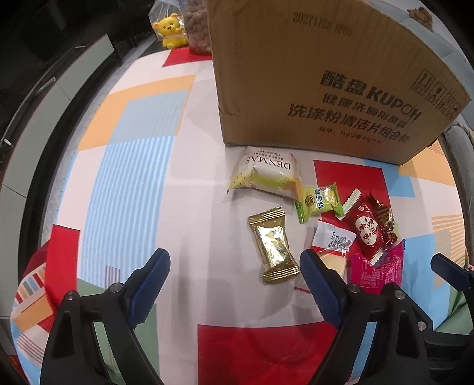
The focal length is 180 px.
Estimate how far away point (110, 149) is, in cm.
18.3
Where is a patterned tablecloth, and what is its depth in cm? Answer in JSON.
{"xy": [142, 184], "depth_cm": 16.4}
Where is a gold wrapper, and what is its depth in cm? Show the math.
Pixel: (272, 246)
Edge pixels: (264, 211), (282, 282)
Apparent span = √((282 − 264)² + (282 − 211)²) = 73 px
Real span ≈ 5.9 cm
Depth = focal length × real span / apparent span = 180 × 5.9 / 73 = 14.5 cm
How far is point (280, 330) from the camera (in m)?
0.12
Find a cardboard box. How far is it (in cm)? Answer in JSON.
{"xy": [326, 77], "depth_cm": 8.2}
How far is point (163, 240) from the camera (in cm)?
14.5
